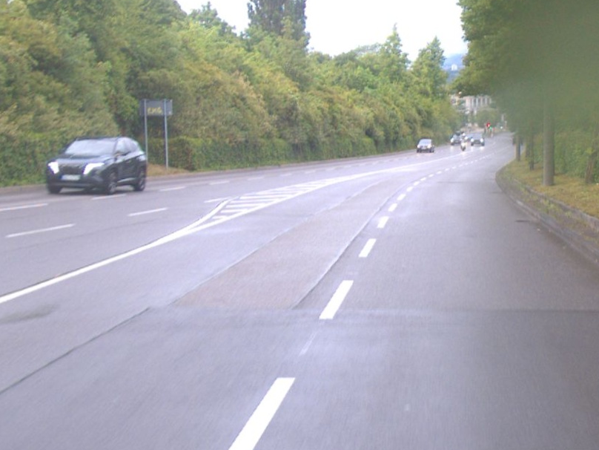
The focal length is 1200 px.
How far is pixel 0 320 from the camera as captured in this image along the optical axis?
1120cm

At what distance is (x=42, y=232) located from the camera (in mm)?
22407

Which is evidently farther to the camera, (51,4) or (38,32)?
(51,4)

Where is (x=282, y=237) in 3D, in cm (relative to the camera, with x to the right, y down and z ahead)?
(-28, 21, 2073)

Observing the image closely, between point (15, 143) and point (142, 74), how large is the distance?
18.1 m

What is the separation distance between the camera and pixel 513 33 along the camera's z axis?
37.1 meters

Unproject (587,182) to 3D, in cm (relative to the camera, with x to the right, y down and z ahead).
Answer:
(737, -101, 3017)

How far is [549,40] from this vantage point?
105 feet

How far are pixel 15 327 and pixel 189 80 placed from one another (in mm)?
49296

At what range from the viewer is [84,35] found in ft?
173

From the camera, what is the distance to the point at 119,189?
36.4 metres

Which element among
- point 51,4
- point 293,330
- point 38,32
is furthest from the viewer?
point 51,4

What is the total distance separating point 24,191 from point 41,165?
8.31 feet

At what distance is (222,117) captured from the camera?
6498 cm

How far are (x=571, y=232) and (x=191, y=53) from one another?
153ft

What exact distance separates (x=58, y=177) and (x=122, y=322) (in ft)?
84.6

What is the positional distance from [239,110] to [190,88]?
1185 centimetres

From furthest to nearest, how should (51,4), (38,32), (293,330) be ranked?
(51,4), (38,32), (293,330)

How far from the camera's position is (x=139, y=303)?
12742 mm

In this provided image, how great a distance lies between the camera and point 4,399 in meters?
7.83

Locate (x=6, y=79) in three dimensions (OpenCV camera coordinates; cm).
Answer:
(-912, -440, 3915)

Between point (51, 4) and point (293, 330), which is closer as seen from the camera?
point (293, 330)
